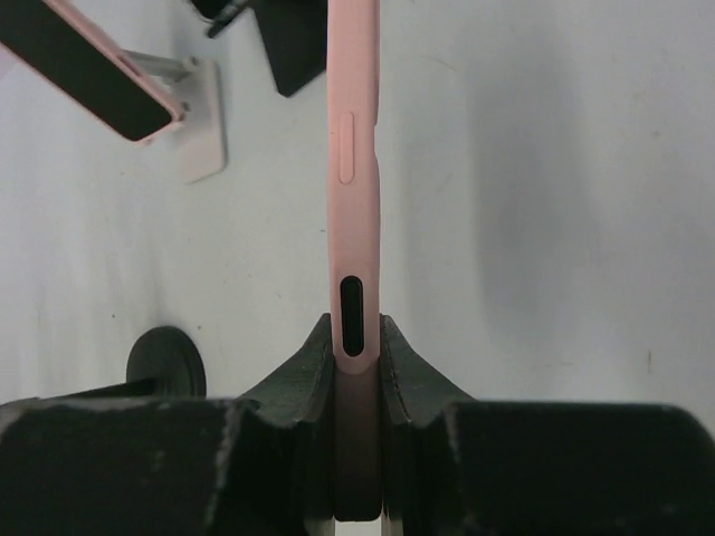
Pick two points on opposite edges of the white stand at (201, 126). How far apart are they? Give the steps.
Actual size: about 11.1 cm
Opposite edges: (172, 59), (221, 170)
Apparent size = sqrt((221 - 172)^2 + (170 - 59)^2) = 121 px
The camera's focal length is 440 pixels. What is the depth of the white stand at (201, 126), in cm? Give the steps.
Depth = focal length * actual size / apparent size = 440 * 11.1 / 121 = 40.4 cm
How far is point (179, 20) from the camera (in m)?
0.44
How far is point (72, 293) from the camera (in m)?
0.55
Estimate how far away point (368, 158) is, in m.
0.10
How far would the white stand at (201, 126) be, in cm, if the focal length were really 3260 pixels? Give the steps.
Depth = focal length * actual size / apparent size = 3260 * 11.1 / 121 = 299.1 cm
